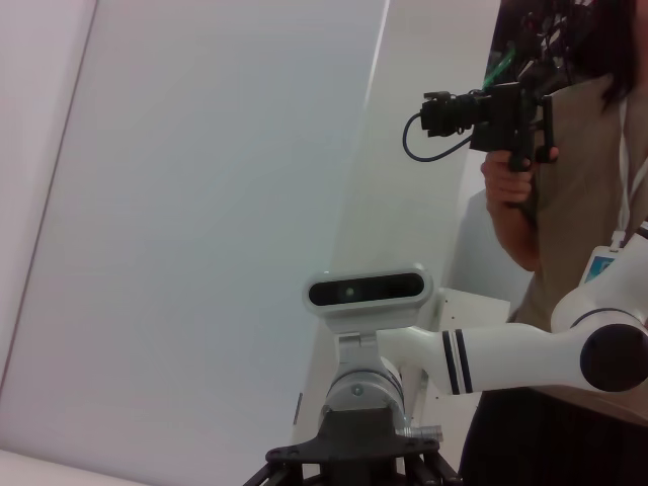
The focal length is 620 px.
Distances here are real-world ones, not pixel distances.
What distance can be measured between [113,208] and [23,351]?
0.732 feet

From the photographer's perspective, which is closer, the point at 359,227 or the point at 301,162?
the point at 301,162

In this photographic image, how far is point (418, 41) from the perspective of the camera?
1551 millimetres

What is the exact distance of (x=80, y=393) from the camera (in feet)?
2.69

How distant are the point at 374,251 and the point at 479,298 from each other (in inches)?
10.40

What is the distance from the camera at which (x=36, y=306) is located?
826 mm

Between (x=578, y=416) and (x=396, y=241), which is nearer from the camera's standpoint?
(x=578, y=416)

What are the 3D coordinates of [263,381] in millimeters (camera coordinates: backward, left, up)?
(-812, 70, -179)

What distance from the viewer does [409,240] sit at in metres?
1.45

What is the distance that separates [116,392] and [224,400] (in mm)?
142

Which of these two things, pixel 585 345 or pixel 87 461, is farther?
pixel 87 461

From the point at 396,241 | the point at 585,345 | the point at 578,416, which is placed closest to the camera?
the point at 585,345

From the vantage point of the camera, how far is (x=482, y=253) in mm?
1757

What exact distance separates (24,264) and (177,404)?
0.894ft

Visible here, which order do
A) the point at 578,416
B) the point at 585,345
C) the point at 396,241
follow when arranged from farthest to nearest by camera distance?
the point at 396,241 > the point at 578,416 > the point at 585,345

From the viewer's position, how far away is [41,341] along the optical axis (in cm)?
82.4

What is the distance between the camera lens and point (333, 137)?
0.83 metres

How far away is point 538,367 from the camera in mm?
507

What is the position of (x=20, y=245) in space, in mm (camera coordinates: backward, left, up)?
(-801, 381, 0)

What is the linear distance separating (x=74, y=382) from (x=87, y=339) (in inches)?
2.28

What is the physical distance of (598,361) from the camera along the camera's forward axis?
49.1 cm

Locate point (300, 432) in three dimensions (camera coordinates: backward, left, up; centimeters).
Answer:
(-81.4, 2.2, -24.6)

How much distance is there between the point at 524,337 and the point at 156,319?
493 mm
